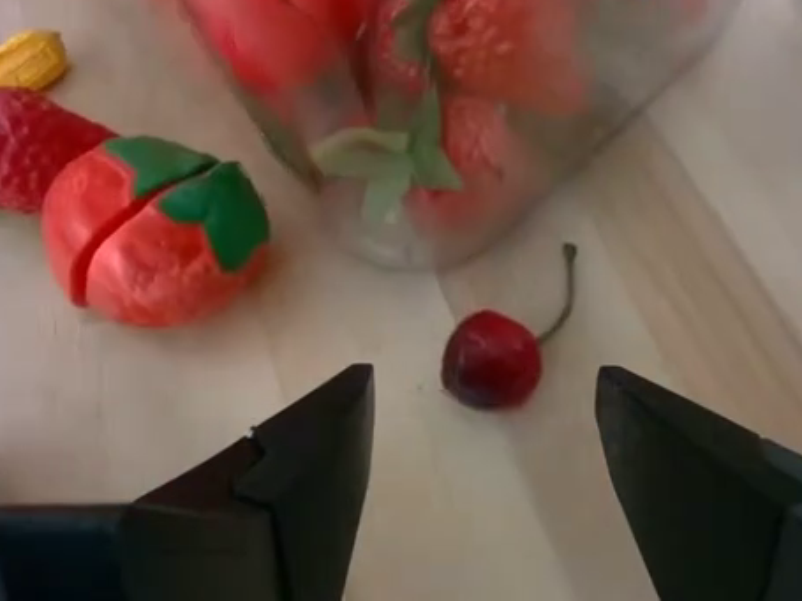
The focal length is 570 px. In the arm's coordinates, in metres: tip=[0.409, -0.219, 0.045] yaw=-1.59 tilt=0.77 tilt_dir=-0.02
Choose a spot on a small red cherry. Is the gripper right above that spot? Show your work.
Small red cherry: at (490, 358)
Where the gripper would land: (481, 408)
Error right in the image ≈ 0.002 m
Error up in the image ≈ 0.009 m
Image right, in the arm's axes = (cos(yaw), sin(yaw)) = (cos(-1.59), sin(-1.59)) = (-0.019, -1.000)
Image up, in the arm's axes = (-sin(yaw), cos(yaw)) = (1.000, -0.019)
Move = error right × image right + error up × image up = 0.002 × (-0.019, -1.000) + 0.009 × (1.000, -0.019) = (0.009, -0.002) m
Goal = tip + move = (0.409, -0.219) + (0.009, -0.002) = (0.418, -0.221) m
Length of the move = √(0.009² + (-0.002)²) = 0.009 m
Lined up (within 0.02 m)? 0.009 < 0.02, so yes
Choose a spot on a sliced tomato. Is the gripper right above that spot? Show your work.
Sliced tomato: at (147, 231)
Where the gripper would land: (481, 408)
Error right in the image ≈ -0.067 m
Error up in the image ≈ 0.029 m
Image right, in the arm's axes = (cos(yaw), sin(yaw)) = (cos(-1.59), sin(-1.59)) = (-0.019, -1.000)
Image up, in the arm's axes = (-sin(yaw), cos(yaw)) = (1.000, -0.019)
Move = error right × image right + error up × image up = -0.067 × (-0.019, -1.000) + 0.029 × (1.000, -0.019) = (0.030, 0.066) m
Goal = tip + move = (0.409, -0.219) + (0.030, 0.066) = (0.439, -0.153) m
Length of the move = √(0.030² + 0.066²) = 0.072 m
Lined up (within 0.02 m)? 0.072 ≥ 0.02, so no
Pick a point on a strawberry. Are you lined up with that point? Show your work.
Strawberry: at (11, 143)
Where the gripper would land: (481, 408)
Error right in the image ≈ -0.110 m
Error up in the image ≈ 0.059 m
Image right, in the arm's axes = (cos(yaw), sin(yaw)) = (cos(-1.59), sin(-1.59)) = (-0.019, -1.000)
Image up, in the arm's axes = (-sin(yaw), cos(yaw)) = (1.000, -0.019)
Move = error right × image right + error up × image up = -0.110 × (-0.019, -1.000) + 0.059 × (1.000, -0.019) = (0.061, 0.109) m
Goal = tip + move = (0.409, -0.219) + (0.061, 0.109) = (0.470, -0.110) m
Length of the move = √(0.061² + 0.109²) = 0.125 m
Lined up (within 0.02 m)? 0.125 ≥ 0.02, so no
